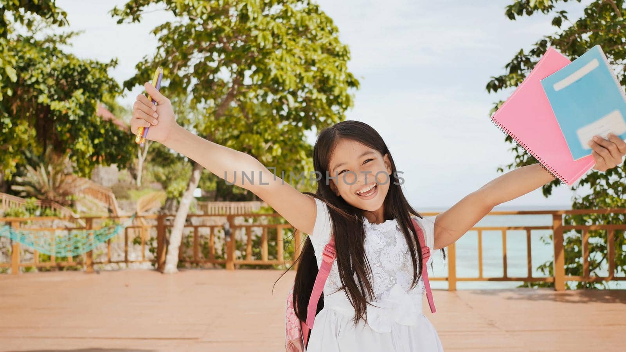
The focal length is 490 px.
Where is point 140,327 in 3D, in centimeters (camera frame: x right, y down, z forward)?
(-137, 121, 391)

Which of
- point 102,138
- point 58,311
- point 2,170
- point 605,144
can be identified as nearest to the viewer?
point 605,144

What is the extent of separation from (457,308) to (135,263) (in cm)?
1200

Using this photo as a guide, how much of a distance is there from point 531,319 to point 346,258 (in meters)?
3.37

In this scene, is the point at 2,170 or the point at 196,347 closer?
the point at 196,347

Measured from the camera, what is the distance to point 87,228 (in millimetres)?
7320

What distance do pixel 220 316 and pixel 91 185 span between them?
47.6 ft

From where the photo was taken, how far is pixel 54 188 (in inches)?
594

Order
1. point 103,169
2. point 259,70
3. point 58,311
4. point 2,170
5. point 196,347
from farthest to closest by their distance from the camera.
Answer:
point 103,169, point 2,170, point 259,70, point 58,311, point 196,347

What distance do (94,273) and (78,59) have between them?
3.12 metres

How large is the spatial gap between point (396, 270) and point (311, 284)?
0.93 feet

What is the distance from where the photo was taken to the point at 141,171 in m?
23.0

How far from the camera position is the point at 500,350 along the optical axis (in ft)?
10.6

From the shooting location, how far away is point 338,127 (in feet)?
4.83

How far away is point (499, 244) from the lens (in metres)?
36.8

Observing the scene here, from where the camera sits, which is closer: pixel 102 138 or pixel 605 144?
pixel 605 144

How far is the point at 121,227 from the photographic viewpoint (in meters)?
7.14

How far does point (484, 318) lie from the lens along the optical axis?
4.10 metres

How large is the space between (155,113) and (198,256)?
714 centimetres

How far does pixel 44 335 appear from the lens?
3748mm

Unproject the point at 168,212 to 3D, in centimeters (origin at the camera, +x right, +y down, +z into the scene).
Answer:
(-517, 130, 1755)

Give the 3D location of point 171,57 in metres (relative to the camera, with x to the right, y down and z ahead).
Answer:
(-1.95, -1.64, 6.77)

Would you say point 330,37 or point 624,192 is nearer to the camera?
point 624,192
